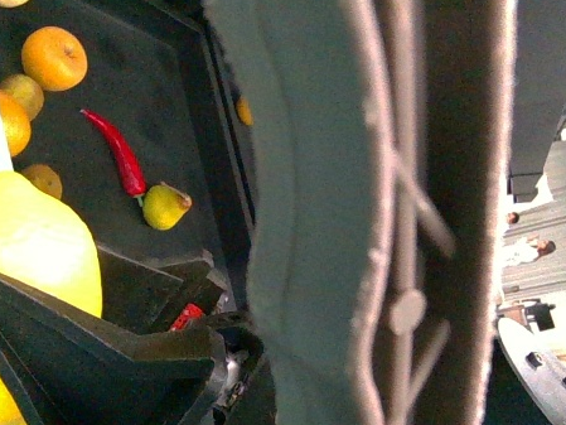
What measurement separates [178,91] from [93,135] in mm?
311

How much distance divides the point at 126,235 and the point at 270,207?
716mm

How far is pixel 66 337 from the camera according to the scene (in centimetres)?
11.6

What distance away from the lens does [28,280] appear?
13.4cm

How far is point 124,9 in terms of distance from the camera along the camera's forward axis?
34.54 inches

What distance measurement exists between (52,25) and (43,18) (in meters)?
0.015

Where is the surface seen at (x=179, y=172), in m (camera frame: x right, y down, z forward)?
(-0.190, -0.073, 0.920)

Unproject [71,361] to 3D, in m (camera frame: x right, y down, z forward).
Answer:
(-0.052, 0.036, 0.118)

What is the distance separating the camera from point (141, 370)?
10.8 cm

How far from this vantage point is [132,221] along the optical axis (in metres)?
0.759

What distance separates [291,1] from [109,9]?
3.008 feet

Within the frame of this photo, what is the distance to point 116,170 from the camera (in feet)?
2.492

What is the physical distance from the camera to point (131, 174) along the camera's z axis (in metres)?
0.753

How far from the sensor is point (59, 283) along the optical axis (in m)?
0.144

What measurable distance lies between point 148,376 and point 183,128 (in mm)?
910

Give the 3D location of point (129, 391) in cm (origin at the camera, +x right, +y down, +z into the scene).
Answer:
(-3.6, 4.1, 11.2)

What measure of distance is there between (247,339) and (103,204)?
628 mm

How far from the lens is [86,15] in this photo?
80.6 cm
